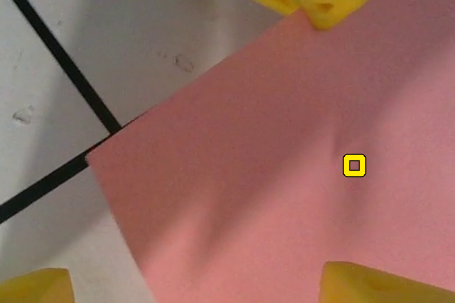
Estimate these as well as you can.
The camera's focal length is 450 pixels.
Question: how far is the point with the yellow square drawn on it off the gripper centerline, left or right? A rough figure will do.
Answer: right: 0.05 m

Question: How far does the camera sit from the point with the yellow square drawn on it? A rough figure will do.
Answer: around 0.13 m

